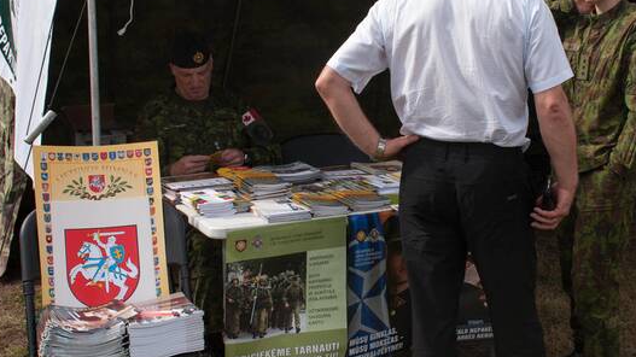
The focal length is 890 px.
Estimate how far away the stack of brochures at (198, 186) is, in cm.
376.0
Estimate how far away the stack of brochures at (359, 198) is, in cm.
362.7
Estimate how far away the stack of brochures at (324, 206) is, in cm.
352.1
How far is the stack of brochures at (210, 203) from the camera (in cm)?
340.7
